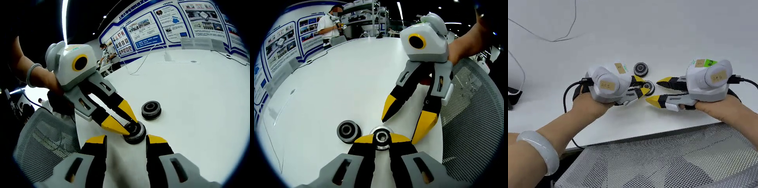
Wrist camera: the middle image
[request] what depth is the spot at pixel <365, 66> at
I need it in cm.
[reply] About 32.6 cm
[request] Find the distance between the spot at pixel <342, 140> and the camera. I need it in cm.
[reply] About 11.5 cm
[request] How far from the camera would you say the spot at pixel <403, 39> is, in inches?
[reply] About 4.1 in
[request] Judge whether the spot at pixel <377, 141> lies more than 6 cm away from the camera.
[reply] Yes
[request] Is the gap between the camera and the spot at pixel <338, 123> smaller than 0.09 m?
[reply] No
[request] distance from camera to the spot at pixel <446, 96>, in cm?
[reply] About 8.3 cm
